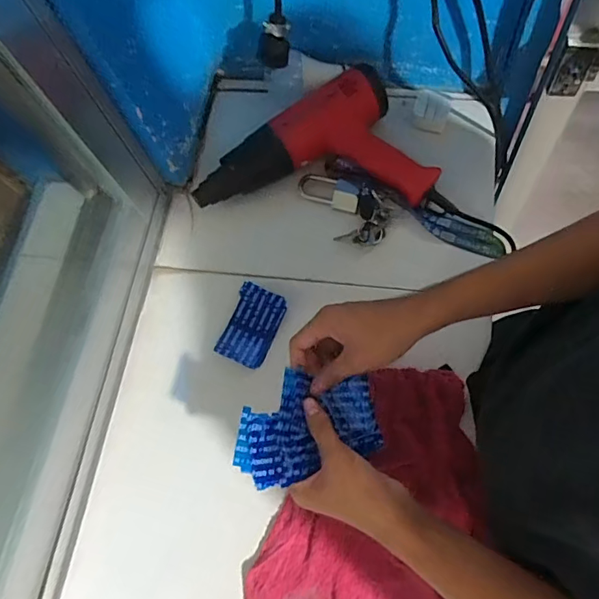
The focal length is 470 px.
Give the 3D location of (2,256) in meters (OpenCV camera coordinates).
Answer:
(-0.372, -0.053, 0.645)

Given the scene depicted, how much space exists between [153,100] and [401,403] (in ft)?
1.428

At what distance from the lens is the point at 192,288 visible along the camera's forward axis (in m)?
0.595

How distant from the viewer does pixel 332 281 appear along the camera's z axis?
57.8cm

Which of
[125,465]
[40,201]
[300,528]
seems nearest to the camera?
[300,528]

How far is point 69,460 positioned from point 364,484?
343 mm

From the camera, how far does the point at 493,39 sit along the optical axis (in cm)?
55.8

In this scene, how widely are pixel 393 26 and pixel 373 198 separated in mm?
215

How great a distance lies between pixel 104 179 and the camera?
534 millimetres

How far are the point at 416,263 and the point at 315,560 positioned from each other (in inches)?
13.59

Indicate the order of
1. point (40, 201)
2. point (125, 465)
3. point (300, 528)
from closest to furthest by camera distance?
point (300, 528), point (125, 465), point (40, 201)

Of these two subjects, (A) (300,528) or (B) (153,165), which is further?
(B) (153,165)

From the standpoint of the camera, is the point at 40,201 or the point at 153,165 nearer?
the point at 153,165

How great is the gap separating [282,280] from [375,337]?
0.215 metres

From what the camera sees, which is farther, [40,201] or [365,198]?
[40,201]

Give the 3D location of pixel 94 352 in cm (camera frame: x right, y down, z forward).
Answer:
(-23.3, 6.2, 57.1)

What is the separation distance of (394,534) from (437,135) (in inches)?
20.15

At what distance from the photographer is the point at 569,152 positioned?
64.57 inches

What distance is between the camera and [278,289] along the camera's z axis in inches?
22.77

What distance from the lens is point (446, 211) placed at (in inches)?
22.30

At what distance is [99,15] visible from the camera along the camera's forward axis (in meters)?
0.467

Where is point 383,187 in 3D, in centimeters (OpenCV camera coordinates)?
(10.8, -14.1, 59.1)

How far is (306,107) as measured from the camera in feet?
1.926
